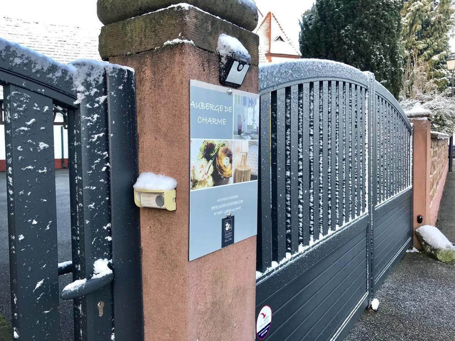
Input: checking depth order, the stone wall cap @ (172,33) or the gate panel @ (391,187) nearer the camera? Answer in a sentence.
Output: That's the stone wall cap.
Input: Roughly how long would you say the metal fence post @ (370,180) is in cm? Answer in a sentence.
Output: I'd say 163 cm.
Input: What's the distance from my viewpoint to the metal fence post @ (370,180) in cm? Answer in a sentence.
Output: The camera is 410 cm from the metal fence post @ (370,180).
